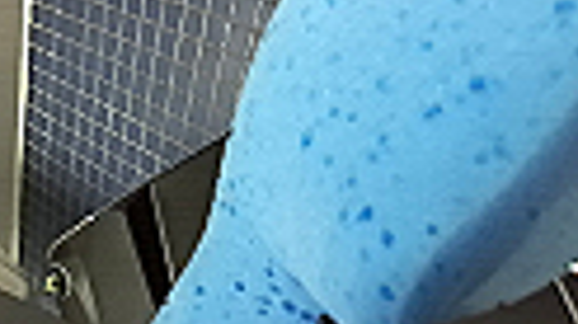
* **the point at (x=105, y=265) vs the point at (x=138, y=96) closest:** The point at (x=105, y=265)
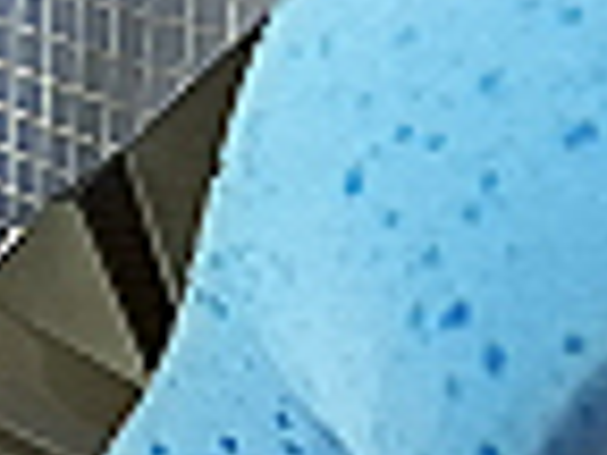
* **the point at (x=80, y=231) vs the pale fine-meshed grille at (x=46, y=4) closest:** The point at (x=80, y=231)
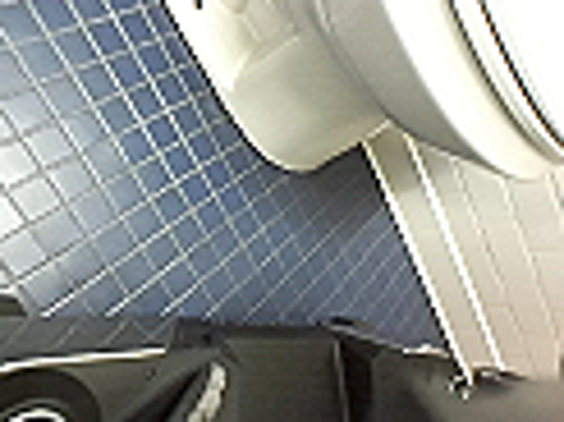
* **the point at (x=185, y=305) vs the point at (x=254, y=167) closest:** The point at (x=185, y=305)
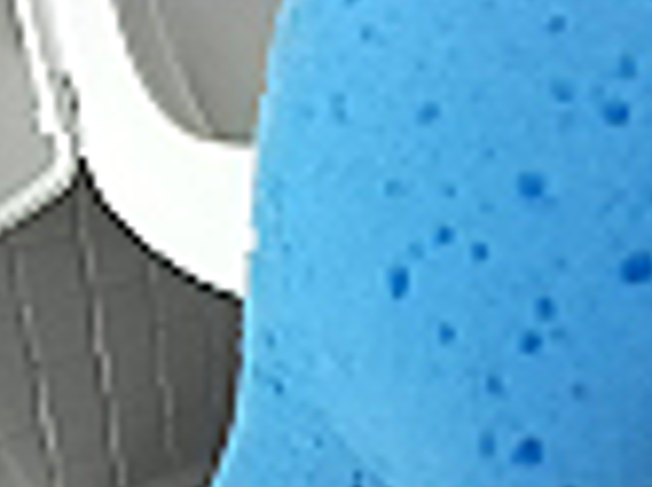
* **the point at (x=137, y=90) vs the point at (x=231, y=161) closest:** The point at (x=231, y=161)
